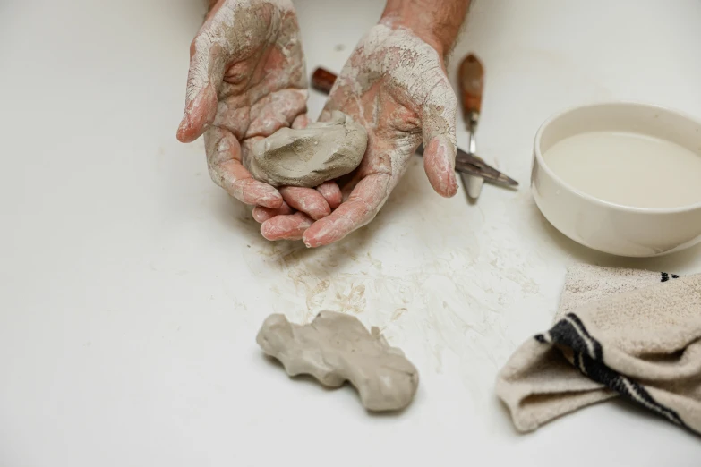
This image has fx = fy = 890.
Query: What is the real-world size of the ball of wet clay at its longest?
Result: 9.0 centimetres.
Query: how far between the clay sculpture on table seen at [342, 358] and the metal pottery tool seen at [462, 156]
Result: 23.6 centimetres.
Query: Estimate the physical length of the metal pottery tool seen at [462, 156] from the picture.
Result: 19.1 centimetres.
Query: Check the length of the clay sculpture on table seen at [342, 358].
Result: 10.7 centimetres.
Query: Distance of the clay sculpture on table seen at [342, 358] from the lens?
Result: 57.3 centimetres.
